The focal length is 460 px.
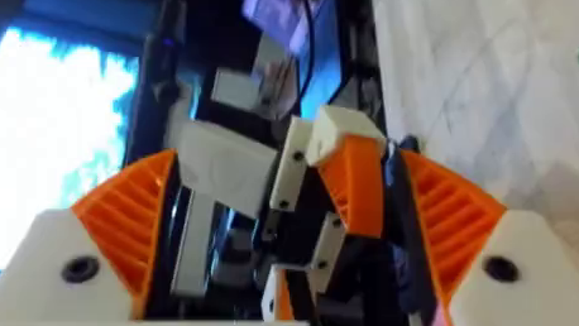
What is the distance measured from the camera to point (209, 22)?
6.794 feet

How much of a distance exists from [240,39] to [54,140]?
1226 millimetres

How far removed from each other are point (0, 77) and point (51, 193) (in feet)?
2.552

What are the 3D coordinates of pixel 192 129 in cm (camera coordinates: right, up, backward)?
(-7.8, 2.7, -37.3)

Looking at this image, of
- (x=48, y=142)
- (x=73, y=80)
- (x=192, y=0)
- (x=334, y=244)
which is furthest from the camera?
(x=73, y=80)

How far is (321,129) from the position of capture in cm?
30.5

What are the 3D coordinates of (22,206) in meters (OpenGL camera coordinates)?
(-1.356, -0.221, -2.339)

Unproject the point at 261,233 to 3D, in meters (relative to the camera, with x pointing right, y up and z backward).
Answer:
(-0.023, -0.056, -0.372)

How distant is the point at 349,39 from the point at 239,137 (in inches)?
25.95

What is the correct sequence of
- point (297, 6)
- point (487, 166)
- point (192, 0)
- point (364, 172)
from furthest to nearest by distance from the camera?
1. point (192, 0)
2. point (297, 6)
3. point (487, 166)
4. point (364, 172)

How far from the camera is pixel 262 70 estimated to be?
2.278 metres

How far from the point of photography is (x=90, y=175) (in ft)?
8.315

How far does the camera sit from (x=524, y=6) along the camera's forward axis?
1.366 ft

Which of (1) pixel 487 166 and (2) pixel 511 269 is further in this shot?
(1) pixel 487 166

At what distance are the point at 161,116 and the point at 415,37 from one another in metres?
0.408

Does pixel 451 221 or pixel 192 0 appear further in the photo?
pixel 192 0

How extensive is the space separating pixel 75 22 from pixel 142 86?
9.716 feet

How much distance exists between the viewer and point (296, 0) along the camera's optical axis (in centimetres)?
111.1

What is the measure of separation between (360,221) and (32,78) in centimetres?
290.5

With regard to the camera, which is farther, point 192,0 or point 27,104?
point 27,104

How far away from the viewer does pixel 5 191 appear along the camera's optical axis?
233.8 centimetres

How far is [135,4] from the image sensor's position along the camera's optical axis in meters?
3.081

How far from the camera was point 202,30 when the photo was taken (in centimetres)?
210.8
